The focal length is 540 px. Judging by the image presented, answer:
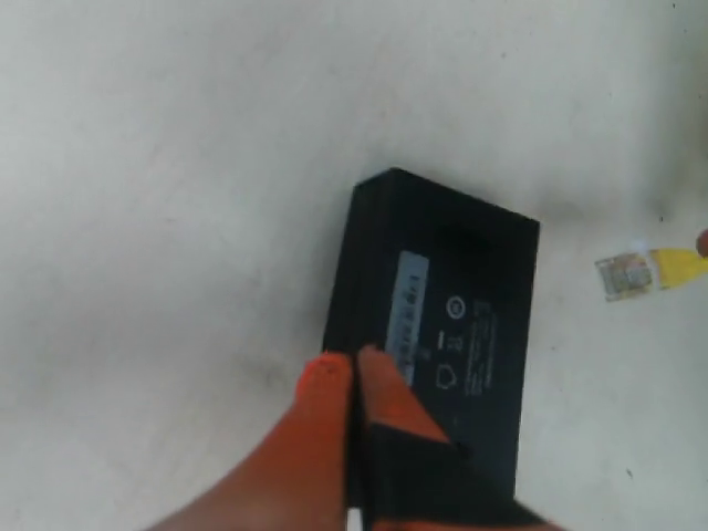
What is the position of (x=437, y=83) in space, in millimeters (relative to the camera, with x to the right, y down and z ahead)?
(27, -50, 173)

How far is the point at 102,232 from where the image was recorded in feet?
0.40

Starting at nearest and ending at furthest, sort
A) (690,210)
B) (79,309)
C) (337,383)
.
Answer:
1. (337,383)
2. (79,309)
3. (690,210)

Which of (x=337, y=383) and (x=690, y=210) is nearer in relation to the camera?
(x=337, y=383)

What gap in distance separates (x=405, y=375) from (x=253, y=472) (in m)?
0.06

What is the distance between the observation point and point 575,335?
18.6cm

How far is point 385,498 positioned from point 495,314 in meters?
0.08

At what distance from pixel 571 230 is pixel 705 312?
7.9cm

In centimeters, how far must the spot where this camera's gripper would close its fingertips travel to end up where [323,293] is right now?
3.2

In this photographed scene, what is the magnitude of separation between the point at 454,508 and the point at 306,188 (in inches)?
3.83

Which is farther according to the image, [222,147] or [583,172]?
[583,172]

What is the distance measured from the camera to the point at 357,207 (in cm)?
14.6

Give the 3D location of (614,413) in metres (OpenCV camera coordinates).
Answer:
(0.091, 0.059, 0.190)

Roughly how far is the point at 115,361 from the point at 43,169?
0.04 metres

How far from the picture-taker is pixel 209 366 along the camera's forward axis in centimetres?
12.9

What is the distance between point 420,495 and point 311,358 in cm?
7.6

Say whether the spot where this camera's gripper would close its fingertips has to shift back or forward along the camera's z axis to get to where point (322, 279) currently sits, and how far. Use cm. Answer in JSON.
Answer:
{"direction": "forward", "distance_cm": 2.5}

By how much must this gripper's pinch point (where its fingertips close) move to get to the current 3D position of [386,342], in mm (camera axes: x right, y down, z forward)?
(6, -9, 5)

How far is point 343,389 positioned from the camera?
95mm

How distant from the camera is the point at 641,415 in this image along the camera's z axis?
0.20 metres

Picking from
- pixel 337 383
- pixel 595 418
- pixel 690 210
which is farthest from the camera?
pixel 690 210

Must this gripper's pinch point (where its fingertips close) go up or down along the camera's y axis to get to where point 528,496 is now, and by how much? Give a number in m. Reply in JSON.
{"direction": "down", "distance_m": 0.046}

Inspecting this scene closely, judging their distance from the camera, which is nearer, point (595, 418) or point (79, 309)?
point (79, 309)

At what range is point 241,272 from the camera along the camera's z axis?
0.14m

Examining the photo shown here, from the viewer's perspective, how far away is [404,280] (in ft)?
0.42

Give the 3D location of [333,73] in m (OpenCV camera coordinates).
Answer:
(-0.005, -0.048, 0.156)

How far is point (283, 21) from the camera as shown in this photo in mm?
151
